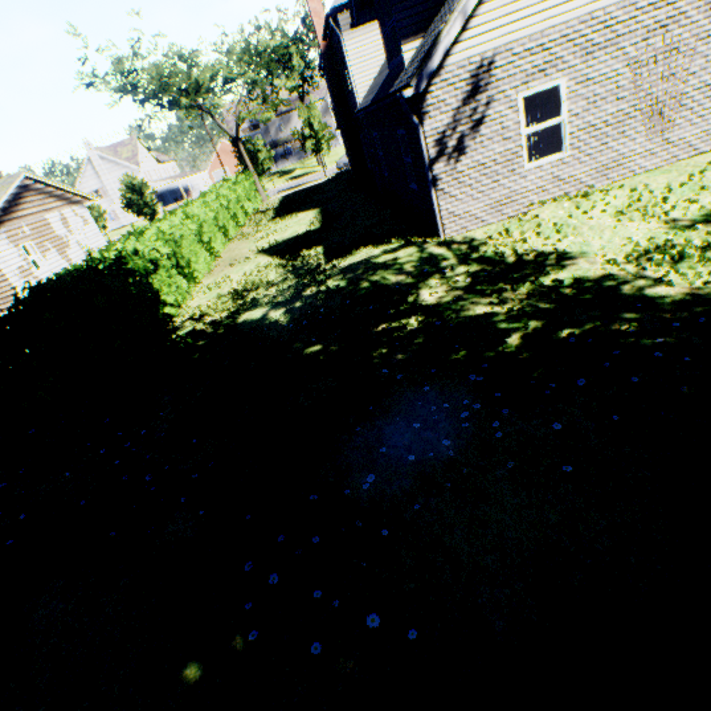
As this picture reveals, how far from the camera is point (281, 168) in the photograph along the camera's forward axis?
222 ft

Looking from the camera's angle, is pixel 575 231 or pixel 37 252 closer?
pixel 575 231

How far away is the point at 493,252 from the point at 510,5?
4916mm

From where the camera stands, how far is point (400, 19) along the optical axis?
9.77 meters

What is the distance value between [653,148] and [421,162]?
533 cm

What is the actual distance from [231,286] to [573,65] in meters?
10.5

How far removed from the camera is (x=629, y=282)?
21.3 feet

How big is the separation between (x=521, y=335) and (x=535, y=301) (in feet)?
3.63

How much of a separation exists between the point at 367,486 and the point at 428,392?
171cm

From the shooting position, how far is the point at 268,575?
12.7 ft

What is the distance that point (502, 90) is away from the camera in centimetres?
934

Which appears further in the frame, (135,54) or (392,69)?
(135,54)

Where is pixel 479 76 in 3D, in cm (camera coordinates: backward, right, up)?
(-917, 263, 592)

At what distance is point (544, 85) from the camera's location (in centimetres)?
937

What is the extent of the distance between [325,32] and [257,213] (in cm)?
1253

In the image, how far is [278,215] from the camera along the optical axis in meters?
24.7

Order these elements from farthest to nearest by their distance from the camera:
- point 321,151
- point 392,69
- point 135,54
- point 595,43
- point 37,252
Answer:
point 321,151
point 135,54
point 37,252
point 392,69
point 595,43

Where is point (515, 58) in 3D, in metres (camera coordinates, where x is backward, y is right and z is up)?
(-9.09, 3.35, 6.21)

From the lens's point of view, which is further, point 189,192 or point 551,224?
point 189,192

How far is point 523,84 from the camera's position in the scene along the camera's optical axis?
30.6 ft

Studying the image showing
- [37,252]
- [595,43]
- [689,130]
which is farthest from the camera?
[37,252]

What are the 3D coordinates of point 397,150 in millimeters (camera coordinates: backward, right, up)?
(-13101, 1287, 6267)

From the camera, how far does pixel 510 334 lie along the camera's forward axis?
6.13 m
